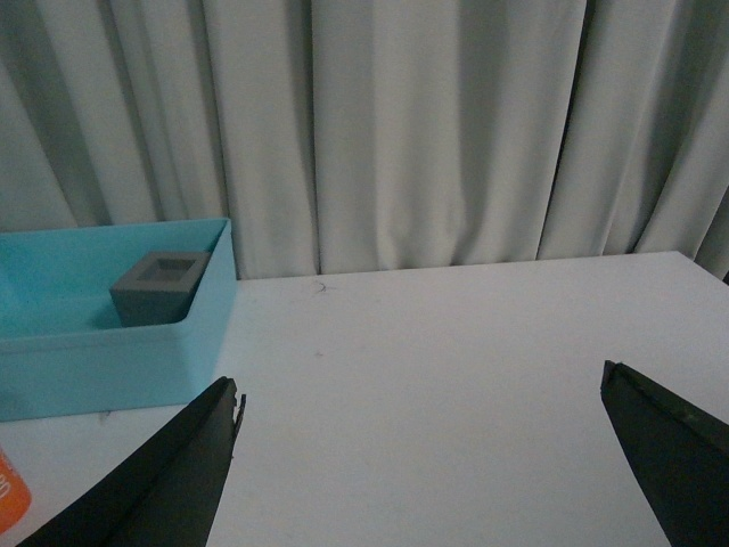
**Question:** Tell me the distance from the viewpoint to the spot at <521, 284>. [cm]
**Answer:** Approximately 63.0 centimeters.

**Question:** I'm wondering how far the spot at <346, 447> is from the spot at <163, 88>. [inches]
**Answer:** Approximately 16.5 inches.

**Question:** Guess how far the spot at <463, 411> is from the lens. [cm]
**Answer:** Approximately 43.8 centimeters.

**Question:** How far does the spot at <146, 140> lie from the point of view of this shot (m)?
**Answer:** Approximately 0.533 meters.

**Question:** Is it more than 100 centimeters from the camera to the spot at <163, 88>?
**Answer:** Nope.

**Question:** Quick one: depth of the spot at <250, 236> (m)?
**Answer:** Approximately 0.607 meters.

